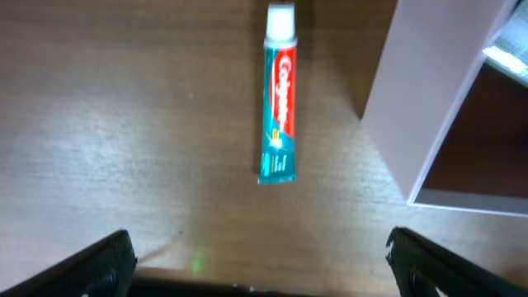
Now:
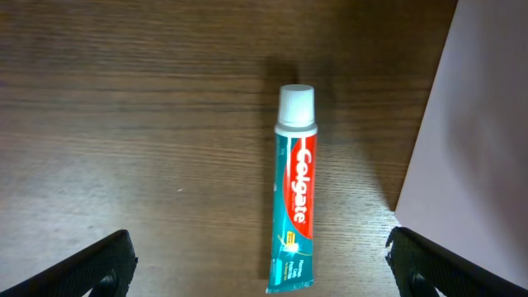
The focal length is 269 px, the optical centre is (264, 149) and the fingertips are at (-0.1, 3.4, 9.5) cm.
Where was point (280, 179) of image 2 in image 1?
[267, 85]
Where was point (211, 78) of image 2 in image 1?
[211, 1]
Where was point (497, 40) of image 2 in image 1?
out of view
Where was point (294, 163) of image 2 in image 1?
[277, 71]
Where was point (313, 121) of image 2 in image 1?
[293, 35]
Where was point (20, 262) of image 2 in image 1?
[69, 152]
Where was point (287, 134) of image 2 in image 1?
[272, 46]
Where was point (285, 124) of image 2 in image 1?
[270, 37]
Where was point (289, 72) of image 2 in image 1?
out of view
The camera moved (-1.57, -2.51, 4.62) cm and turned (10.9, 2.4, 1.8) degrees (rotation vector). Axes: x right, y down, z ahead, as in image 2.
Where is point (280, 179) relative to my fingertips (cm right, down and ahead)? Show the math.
Same point in image 1: (267, 85)
Lens distortion: small
Without the rotation = (267, 85) rotated by (-10.9, -2.4, -1.8) degrees = (255, 137)
Shift in y = 137 - 179 = -42 px
Pixels from centre = 137 - 149 = -12 px
Depth = (focal length × move down - pixels from centre × move ahead) / shift = (269 × (-2.51) - (-12) × 4.62) / (-42) = (-675.19 - (-55.44)) / (-42) = -619.75 / (-42) = 14.8 cm
Right of the camera = (x - centre x) × depth / focal length = (280 - 264) × 14.8 / 269 = 0.9 cm
Down from the camera = (y - centre y) × depth / focal length = (179 - 149) × 14.8 / 269 = 1.7 cm
Offset = (right, down, depth) - fingertips = (0.9, 1.7, 14.8) - (-0.1, 3.4, 9.5) = (1.0, -1.7, 5.3) cm
Is that point where the fingertips would close? no
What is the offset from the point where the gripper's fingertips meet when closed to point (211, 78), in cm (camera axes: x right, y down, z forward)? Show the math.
Same point in image 1: (211, 1)
Lens distortion: small, but the point shifts too little to triangulate reliably
Depth ≈ 14.3 cm
Right of the camera = (x - centre x) × depth / focal length = (211 - 264) × 14.3 / 269 = -2.8 cm
Down from the camera = (y - centre y) × depth / focal length = (78 - 149) × 14.3 / 269 = -3.8 cm
Offset = (right, down, depth) - fingertips = (-2.8, -3.8, 14.3) - (-0.1, 3.4, 9.5) = (-2.7, -7.2, 4.8) cm
Is that point where the fingertips would close? no
